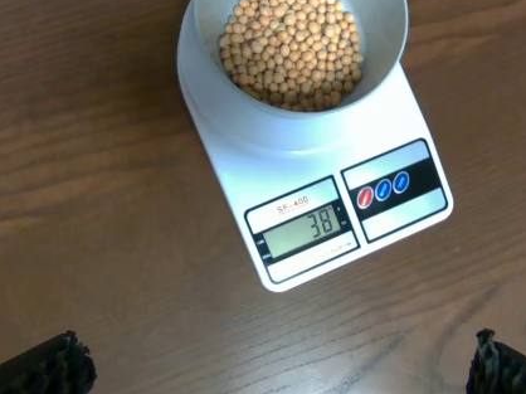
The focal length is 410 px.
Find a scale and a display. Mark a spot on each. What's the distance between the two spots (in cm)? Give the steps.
Scale: pixel (332, 175), depth ≈ 28.5 cm
Display: pixel (315, 224), depth ≈ 28.6 cm
Gap in the image plane ≈ 3.6 cm
Depth gap = 28.6 − 28.5 = 0.1 cm
Total distance = √(gap in the image plane² + depth gap²) = √(3.6² + 0.1²) = 3.6 cm
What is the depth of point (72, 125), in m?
0.29
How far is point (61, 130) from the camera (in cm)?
28.8
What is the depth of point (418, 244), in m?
0.31
